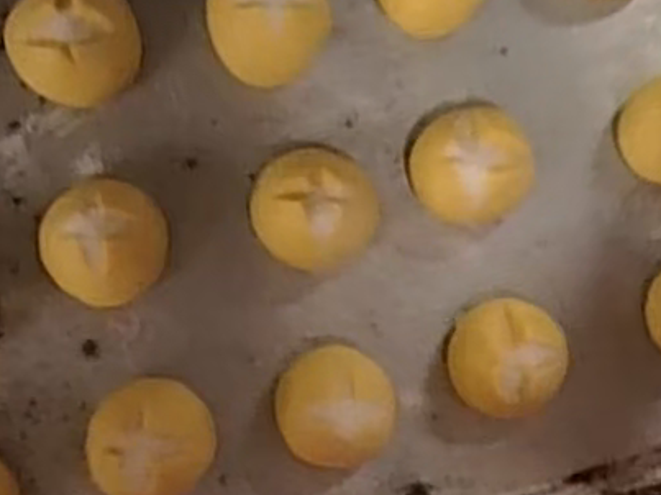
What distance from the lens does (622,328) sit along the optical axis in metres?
0.417

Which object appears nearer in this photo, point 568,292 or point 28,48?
point 28,48

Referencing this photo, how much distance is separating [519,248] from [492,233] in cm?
1.2

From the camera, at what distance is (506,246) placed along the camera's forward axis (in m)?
0.417

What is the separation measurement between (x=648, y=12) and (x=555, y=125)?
5.8cm

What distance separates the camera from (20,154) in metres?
0.399

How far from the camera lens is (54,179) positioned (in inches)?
15.80

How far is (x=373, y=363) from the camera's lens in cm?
39.4

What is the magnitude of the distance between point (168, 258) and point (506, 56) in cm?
14.3

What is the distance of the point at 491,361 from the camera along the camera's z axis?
38.6 centimetres

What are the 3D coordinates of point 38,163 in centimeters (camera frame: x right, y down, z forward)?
(-10.1, -2.9, 40.0)

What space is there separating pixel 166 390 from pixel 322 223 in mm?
77

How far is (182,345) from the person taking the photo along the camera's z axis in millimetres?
400

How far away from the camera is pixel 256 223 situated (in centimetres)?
39.2

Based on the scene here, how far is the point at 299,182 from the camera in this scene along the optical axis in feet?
1.250

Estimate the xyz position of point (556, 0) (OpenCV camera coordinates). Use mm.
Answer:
(83, -91, 416)

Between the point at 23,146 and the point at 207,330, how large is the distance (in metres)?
0.090

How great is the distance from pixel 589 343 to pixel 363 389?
9.3 cm

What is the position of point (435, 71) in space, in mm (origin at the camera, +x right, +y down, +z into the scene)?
(38, -64, 415)
